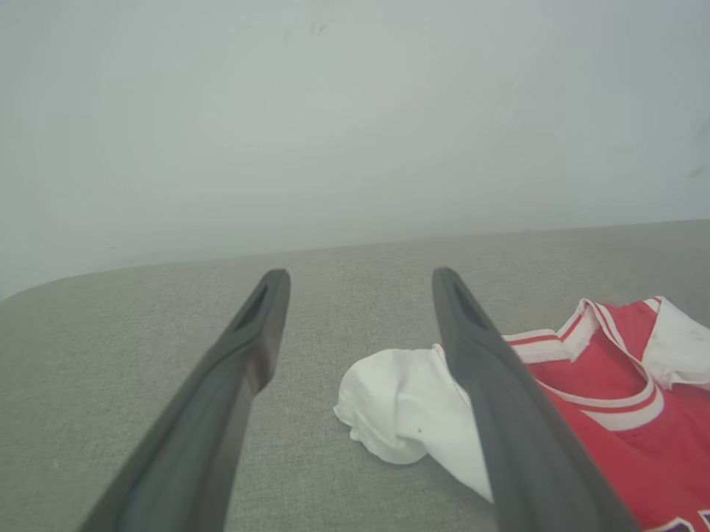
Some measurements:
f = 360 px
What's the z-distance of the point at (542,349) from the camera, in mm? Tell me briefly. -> Roughly 244 mm from the viewpoint.
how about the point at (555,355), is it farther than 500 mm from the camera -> No
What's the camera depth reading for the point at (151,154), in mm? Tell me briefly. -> 555 mm, roughly.
